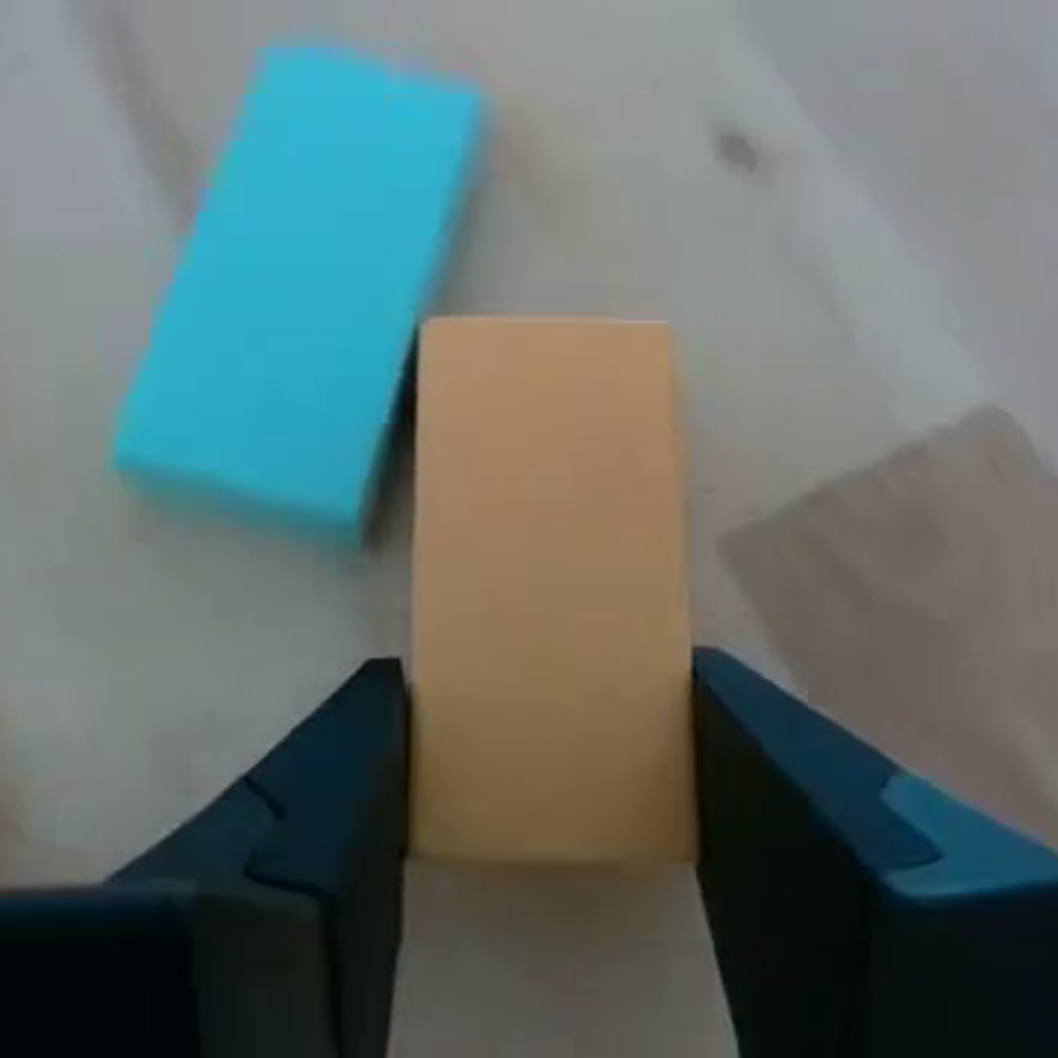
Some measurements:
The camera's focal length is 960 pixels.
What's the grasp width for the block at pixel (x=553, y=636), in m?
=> The true width of the block at pixel (x=553, y=636) is 0.029 m.
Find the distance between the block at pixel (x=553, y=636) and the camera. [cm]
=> The z-distance from the camera to the block at pixel (x=553, y=636) is 9.9 cm.
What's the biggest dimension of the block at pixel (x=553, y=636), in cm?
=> The longest visible dimension of the block at pixel (x=553, y=636) is 5.9 cm.
